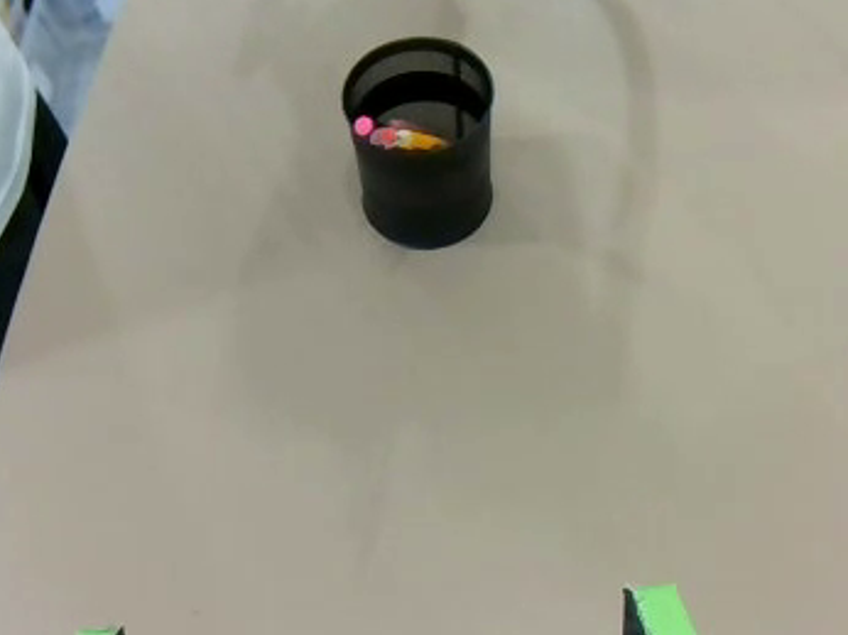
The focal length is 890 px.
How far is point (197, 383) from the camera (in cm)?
52.2
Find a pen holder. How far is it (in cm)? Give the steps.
Location: (420, 94)
Opposite edges: (417, 38), (417, 248)
Apparent size = 248 − 38 = 210 px
Real size ≈ 12.6 cm
Distance = focal length × real size / apparent size = 890 × 12.6 / 210 = 53.4 cm
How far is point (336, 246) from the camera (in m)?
0.547
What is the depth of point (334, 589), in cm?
46.9
